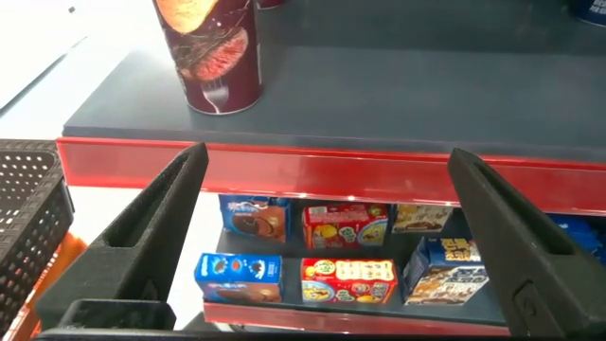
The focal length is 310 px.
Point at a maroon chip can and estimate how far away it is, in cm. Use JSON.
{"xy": [209, 26], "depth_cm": 18.7}
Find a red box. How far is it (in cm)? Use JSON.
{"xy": [358, 280], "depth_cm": 42.9}
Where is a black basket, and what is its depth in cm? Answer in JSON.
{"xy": [36, 207], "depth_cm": 24.6}
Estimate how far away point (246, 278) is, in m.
0.429
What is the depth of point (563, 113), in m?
0.236
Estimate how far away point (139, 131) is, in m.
0.221
